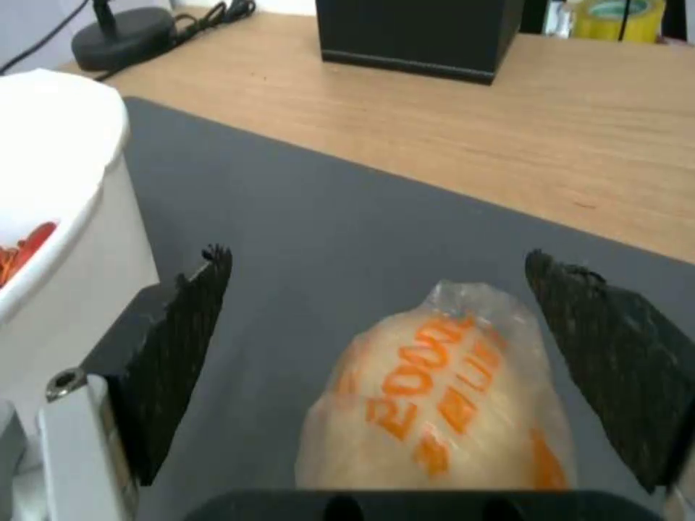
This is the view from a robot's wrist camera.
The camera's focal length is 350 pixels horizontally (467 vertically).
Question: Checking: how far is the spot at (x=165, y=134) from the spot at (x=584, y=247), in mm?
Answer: 365

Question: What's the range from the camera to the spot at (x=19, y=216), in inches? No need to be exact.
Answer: 9

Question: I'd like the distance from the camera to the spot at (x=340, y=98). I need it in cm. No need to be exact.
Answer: 36

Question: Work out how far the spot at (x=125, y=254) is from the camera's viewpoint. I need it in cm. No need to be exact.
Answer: 15

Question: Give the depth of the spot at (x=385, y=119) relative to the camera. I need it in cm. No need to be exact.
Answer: 32

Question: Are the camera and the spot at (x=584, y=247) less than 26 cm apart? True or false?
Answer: True

